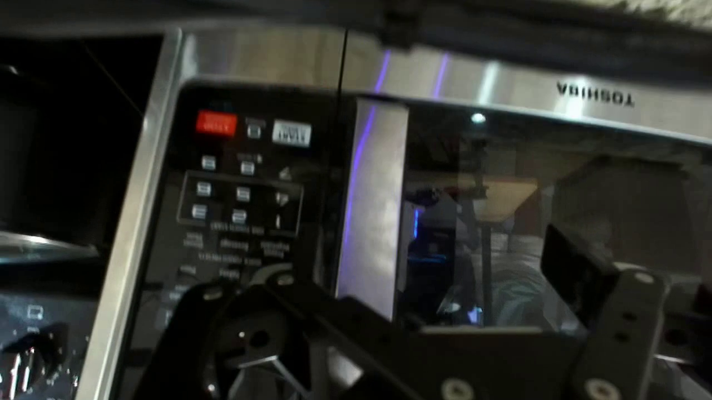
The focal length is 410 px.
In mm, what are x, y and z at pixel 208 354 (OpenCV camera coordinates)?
(-32, 32, 86)

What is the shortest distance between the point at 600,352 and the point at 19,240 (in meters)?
0.37

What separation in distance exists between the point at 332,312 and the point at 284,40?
0.18 m

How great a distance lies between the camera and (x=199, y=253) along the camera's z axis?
204 mm

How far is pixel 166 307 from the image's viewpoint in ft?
0.65

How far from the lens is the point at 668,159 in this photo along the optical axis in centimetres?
24.8

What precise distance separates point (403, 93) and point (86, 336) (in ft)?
1.50

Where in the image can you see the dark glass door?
(623, 195)

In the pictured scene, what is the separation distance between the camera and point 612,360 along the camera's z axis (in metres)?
0.08

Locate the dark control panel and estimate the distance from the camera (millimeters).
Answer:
(233, 150), 217 millimeters

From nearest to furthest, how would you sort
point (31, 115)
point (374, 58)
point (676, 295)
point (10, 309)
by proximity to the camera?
point (676, 295) < point (374, 58) < point (31, 115) < point (10, 309)

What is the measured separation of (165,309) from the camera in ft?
0.65

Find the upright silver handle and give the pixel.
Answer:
(372, 206)

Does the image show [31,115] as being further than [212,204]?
Yes

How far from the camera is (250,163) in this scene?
21.7cm

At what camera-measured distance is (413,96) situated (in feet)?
0.71

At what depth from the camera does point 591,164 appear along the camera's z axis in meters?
0.24

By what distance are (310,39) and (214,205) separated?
0.11 metres

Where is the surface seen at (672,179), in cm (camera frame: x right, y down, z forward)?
(18.9, -1.4, 24.6)
